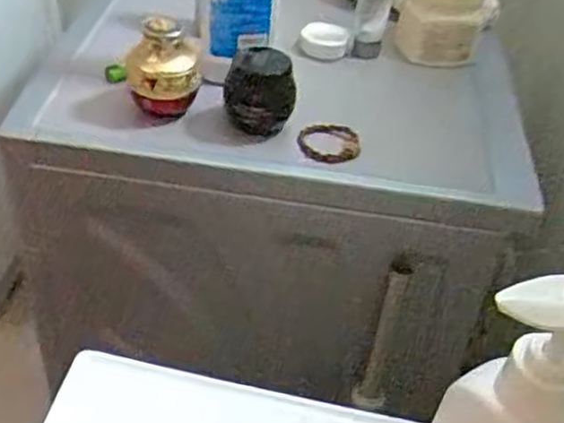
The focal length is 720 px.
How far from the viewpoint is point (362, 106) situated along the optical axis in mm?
916

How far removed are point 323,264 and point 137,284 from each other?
8.35 inches

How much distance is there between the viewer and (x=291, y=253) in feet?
2.417

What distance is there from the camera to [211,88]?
2.584ft

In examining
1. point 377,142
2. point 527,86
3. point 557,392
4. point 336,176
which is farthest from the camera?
point 377,142

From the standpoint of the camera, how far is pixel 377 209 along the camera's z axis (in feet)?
2.230

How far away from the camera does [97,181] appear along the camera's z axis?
0.695m

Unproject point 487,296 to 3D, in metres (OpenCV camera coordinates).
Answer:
(0.209, 0.086, 0.738)

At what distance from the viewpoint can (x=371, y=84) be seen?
0.888 meters

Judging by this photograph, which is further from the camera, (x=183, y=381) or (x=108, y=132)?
(x=108, y=132)

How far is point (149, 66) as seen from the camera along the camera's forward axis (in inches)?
26.73

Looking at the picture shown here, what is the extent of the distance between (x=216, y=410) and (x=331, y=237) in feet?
0.752

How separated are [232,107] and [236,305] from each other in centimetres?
22.0

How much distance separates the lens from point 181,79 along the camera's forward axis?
0.698 meters

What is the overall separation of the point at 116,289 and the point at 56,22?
0.655m

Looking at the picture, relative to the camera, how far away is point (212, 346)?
83.6 centimetres

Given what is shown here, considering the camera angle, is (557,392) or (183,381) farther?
(183,381)

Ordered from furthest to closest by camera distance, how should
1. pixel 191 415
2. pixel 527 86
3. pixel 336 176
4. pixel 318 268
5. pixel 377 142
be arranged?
pixel 377 142
pixel 527 86
pixel 318 268
pixel 336 176
pixel 191 415

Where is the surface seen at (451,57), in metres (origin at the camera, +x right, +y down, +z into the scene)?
(0.198, -0.180, 0.848)

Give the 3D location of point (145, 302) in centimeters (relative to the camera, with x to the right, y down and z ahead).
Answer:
(-15.5, 10.3, 81.1)

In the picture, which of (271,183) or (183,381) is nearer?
(183,381)

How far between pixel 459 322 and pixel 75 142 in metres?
0.430

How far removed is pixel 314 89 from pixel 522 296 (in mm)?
605
